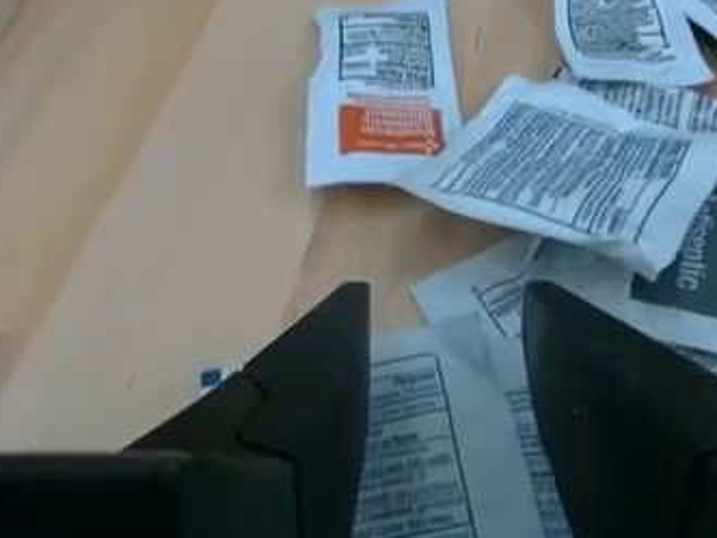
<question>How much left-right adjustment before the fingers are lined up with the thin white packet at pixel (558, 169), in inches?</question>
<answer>Right by 0.8in.</answer>
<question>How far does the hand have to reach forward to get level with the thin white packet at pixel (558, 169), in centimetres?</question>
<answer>2.4cm.</answer>
